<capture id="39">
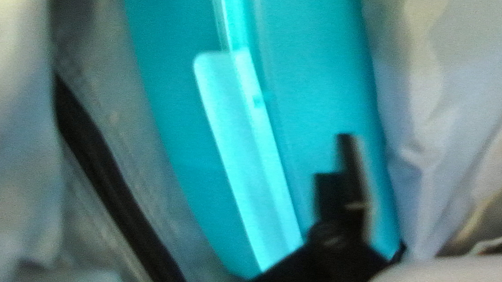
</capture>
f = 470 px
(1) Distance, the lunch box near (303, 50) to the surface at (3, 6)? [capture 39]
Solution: 0.103 m
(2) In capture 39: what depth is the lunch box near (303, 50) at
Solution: 0.186 m
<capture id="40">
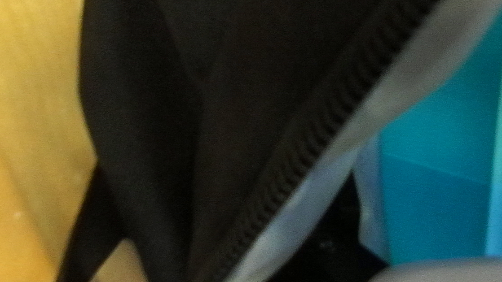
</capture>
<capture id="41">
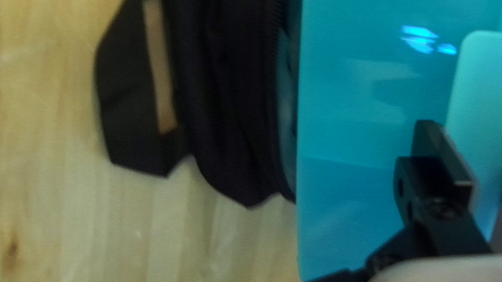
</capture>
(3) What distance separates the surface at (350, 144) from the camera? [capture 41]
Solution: 0.167 m
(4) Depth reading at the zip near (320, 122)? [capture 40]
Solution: 0.072 m
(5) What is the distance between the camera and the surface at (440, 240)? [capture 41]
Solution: 0.099 m
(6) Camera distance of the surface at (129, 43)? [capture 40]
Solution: 0.119 m
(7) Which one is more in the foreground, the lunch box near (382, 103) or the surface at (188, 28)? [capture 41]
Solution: the lunch box near (382, 103)
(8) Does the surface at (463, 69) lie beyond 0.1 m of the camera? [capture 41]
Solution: yes
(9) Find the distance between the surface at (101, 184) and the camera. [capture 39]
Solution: 0.212 m
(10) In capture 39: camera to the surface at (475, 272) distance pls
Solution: 0.073 m
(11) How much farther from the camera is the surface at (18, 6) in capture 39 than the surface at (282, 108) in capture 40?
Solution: 0.044 m
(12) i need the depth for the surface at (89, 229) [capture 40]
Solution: 0.134 m
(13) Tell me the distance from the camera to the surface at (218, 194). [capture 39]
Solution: 0.216 m
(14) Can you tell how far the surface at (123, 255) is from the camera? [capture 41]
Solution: 0.287 m
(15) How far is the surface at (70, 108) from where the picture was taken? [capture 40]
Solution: 0.126 m
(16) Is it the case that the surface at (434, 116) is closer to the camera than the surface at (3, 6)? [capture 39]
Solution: no
